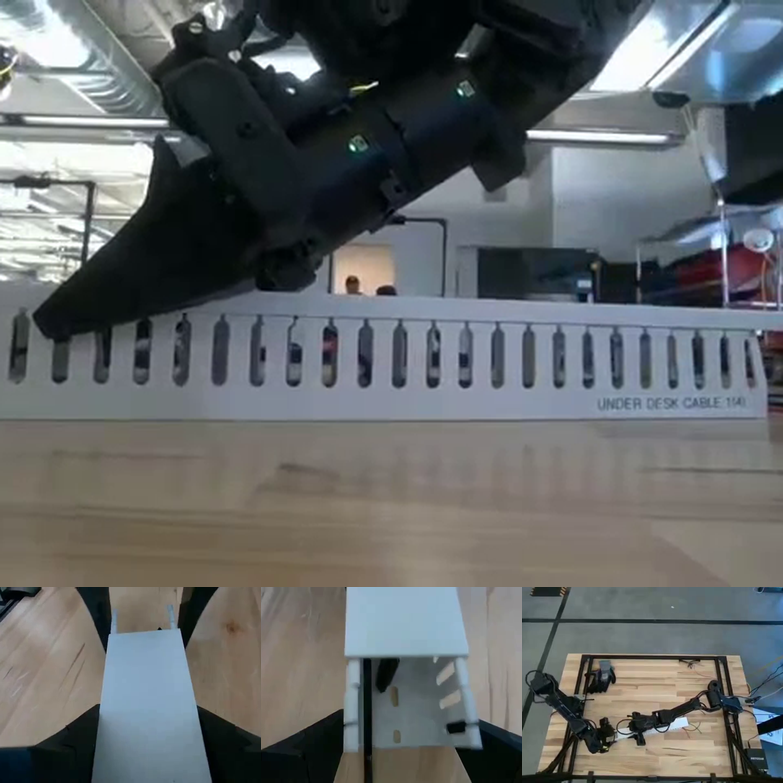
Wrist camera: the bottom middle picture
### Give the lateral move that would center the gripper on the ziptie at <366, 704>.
16 millimetres to the left to line up with the ziptie at <366, 704>.

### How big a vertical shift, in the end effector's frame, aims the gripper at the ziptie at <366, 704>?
Around 11 millimetres up, I think.

